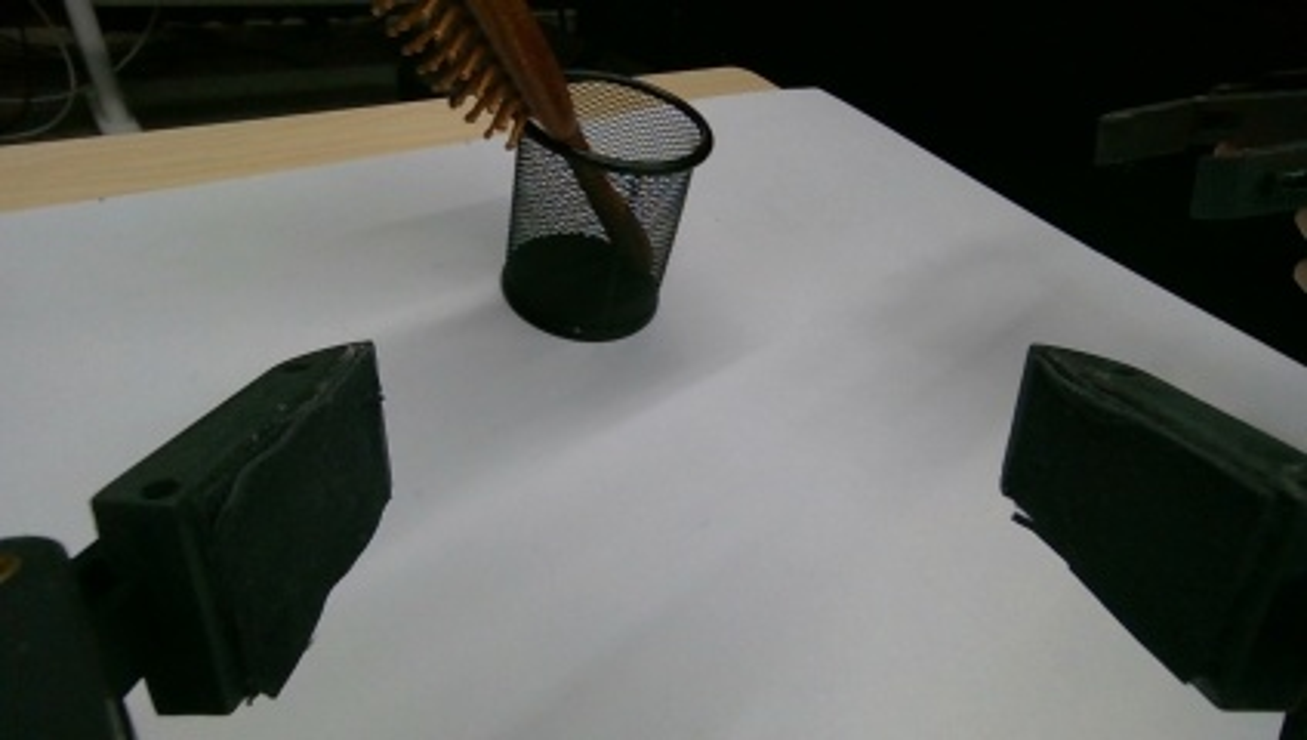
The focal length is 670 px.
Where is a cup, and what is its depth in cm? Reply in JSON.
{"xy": [602, 192], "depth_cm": 27.5}
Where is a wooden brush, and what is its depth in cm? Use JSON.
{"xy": [479, 41], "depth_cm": 21.8}
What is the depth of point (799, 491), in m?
0.295
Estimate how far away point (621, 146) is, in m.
0.338
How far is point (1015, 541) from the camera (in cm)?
30.2
